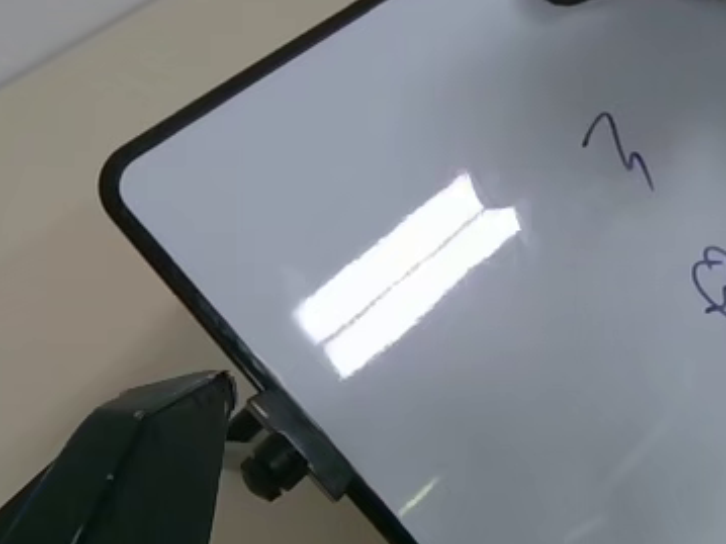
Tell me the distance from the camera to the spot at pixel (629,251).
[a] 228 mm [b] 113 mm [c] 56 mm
a
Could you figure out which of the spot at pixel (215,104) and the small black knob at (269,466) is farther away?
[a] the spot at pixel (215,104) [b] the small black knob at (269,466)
a
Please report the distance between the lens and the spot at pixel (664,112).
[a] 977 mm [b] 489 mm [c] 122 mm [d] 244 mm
d
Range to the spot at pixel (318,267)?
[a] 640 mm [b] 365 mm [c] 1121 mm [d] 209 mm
d
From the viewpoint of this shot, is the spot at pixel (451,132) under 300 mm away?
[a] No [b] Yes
b
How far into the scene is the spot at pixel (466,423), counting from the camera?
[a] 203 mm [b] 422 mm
a
